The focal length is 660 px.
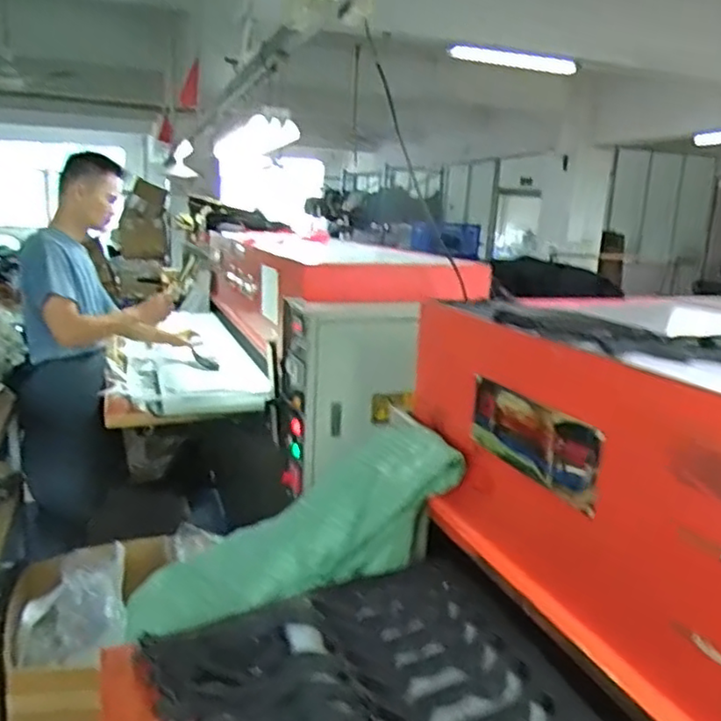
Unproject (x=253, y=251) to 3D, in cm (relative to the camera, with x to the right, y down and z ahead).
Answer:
(-41.6, -42.2, 256.8)

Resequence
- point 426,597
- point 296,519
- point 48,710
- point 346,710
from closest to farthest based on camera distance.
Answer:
point 346,710 → point 426,597 → point 296,519 → point 48,710

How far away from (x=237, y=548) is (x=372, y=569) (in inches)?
10.76

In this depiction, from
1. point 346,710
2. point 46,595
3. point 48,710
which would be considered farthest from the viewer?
point 46,595

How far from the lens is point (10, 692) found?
4.476 feet

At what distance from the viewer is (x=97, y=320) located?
76.62 inches

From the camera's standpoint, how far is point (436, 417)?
3.650 ft

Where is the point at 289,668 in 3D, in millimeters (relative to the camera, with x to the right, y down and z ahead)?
(-87, 380, 816)

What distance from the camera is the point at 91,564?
5.711ft

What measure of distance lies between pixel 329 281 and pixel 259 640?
1044 mm

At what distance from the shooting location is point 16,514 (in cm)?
192.2

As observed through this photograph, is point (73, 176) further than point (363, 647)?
Yes

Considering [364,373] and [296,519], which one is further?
[364,373]

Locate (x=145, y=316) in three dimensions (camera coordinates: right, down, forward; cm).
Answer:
(-65.6, -13.5, 201.8)

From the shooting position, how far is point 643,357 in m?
0.768

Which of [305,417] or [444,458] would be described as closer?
[444,458]

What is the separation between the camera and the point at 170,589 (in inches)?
44.69

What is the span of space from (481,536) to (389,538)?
145mm

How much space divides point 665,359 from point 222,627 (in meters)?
0.661

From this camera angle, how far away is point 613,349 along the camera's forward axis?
2.570 feet

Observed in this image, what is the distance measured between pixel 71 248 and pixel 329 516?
52.05 inches

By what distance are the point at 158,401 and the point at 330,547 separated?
105.2 centimetres

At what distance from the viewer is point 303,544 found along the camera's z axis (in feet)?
3.377
